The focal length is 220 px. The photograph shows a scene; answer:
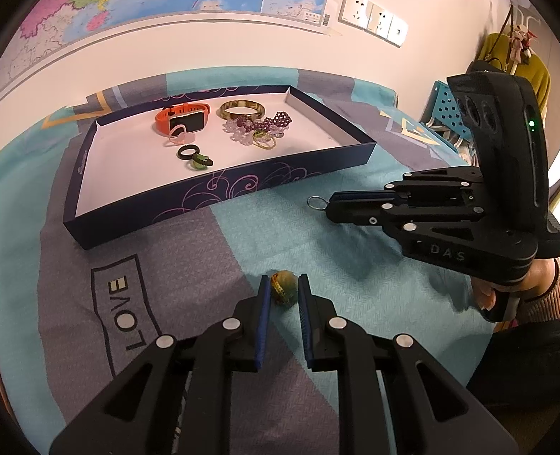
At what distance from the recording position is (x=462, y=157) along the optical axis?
0.62 metres

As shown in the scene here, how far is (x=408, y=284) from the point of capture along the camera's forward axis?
145mm

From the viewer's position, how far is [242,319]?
0.09 meters

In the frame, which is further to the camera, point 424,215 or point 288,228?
point 288,228

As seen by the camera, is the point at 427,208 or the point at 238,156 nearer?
the point at 427,208

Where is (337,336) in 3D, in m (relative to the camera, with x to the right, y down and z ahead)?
(0.021, 0.040, 0.072)

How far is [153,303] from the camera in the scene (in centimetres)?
10.9

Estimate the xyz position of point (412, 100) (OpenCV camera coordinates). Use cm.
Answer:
(49.2, -47.2, 60.5)

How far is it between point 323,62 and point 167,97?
0.35 metres

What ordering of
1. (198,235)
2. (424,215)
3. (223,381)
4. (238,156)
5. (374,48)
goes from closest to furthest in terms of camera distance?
(223,381), (424,215), (198,235), (238,156), (374,48)

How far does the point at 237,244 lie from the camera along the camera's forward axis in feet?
0.48

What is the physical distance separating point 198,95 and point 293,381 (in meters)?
0.32

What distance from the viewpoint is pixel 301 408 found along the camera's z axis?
8.7 centimetres

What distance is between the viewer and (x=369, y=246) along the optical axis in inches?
6.44

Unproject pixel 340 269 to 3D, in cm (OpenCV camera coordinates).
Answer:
(4.2, 2.9, 14.7)

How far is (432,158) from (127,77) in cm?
53.9

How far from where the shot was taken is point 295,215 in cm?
17.1

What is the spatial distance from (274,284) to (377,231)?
105 mm

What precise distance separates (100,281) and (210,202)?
10.1 centimetres

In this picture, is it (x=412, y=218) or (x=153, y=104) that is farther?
(x=153, y=104)

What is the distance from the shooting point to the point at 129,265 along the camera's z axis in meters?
0.12

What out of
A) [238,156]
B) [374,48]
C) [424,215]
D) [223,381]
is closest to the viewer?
[223,381]

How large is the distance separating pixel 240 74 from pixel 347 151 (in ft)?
0.87
